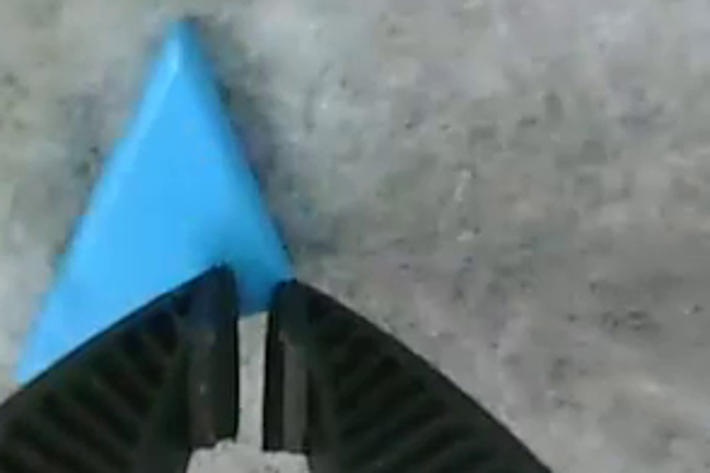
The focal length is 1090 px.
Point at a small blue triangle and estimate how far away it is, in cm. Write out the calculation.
Pixel: (177, 208)
Opposite edges: (92, 196), (275, 284)
Span in pixels = sqrt((275 - 92)**2 + (284 - 196)**2) = 203 px
Actual span ~ 2.2 cm
Depth = focal length * actual span / span in pixels = 1090 * 2.2 / 203 = 11.8 cm
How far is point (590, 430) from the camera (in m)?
0.132
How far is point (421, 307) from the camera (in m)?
0.126
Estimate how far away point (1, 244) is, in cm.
12.3
